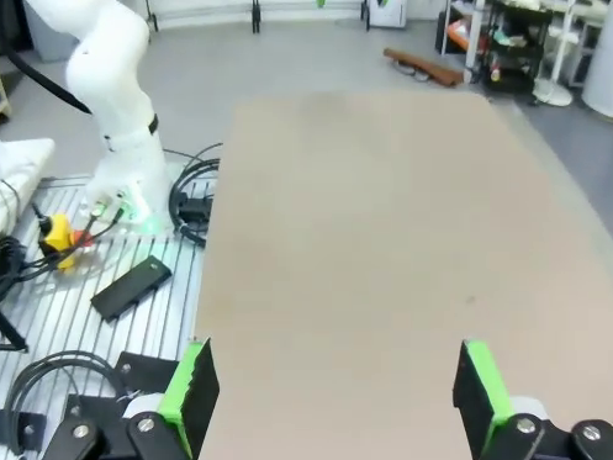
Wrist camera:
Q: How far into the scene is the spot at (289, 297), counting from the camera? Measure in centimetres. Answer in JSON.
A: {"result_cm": 56.9}
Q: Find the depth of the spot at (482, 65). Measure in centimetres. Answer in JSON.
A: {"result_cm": 276.4}
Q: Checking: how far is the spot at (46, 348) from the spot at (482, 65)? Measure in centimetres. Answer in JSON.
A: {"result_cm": 298.3}
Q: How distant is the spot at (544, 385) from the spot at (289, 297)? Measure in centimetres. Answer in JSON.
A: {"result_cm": 33.9}
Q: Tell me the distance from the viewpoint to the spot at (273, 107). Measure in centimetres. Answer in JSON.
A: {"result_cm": 93.2}
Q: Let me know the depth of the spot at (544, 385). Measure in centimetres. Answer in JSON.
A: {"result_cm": 46.1}
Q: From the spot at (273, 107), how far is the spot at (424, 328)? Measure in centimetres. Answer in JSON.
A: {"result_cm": 59.5}
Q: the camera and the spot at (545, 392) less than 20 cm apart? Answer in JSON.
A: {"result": false}
